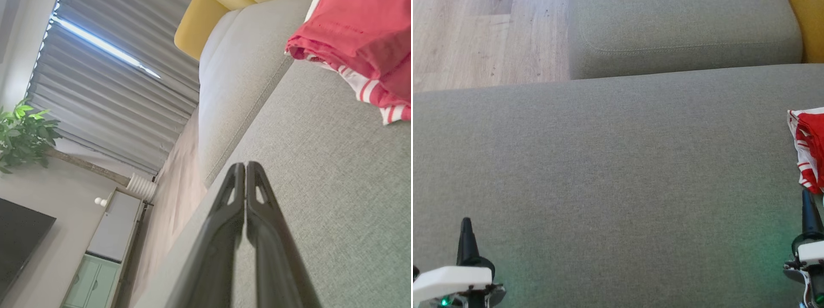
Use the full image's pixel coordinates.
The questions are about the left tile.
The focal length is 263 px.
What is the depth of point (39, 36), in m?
3.15
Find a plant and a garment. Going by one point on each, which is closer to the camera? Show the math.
Plant: at (21, 134), depth ≈ 282.3 cm
Garment: at (398, 27), depth ≈ 13.0 cm
Comparison: 13.0 < 282.3
Closer to the camera: garment
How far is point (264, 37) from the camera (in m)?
0.68
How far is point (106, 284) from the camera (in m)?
2.12
